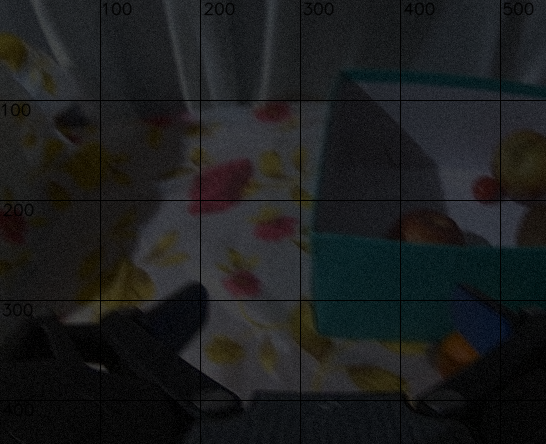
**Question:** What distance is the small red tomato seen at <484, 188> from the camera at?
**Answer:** The small red tomato seen at <484, 188> lies at roughly 13.0 inches from the camera.

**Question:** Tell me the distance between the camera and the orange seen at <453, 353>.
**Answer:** The distance between the lens and the orange seen at <453, 353> is 8.4 inches.

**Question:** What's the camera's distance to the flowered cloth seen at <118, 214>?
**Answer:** The range from the camera to the flowered cloth seen at <118, 214> is 15.2 inches.

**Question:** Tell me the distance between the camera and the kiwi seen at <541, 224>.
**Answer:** The depth of the kiwi seen at <541, 224> is 10.6 inches.

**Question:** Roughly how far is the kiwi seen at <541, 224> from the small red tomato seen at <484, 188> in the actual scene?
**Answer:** As the crow flies, the kiwi seen at <541, 224> to the small red tomato seen at <484, 188> is 2.9 inches.

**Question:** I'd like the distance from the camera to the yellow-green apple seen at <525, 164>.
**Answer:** The z-distance from the camera to the yellow-green apple seen at <525, 164> is 11.8 inches.

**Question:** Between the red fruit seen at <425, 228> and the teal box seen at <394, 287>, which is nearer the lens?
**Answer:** From the camera's viewpoint, the closer of the teal box seen at <394, 287> and the red fruit seen at <425, 228> is the teal box.

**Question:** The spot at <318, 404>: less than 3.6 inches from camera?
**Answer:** yes

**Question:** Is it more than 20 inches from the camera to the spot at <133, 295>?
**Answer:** no

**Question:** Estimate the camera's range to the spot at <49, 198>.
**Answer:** The spot at <49, 198> sits 15.2 inches from the camera.

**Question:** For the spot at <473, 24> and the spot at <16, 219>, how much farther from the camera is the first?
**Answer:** Subtracting the depth of the spot at <16, 219> from that of the spot at <473, 24> gives 2.6 inches.

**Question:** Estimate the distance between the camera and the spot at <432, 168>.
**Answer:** The depth of the spot at <432, 168> is 15.0 inches.

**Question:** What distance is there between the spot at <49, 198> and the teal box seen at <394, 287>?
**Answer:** From the spot at <49, 198> to the teal box seen at <394, 287> it is 14.5 inches.

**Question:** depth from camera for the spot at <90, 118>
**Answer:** The spot at <90, 118> has a depth from the camera of 18.6 inches.

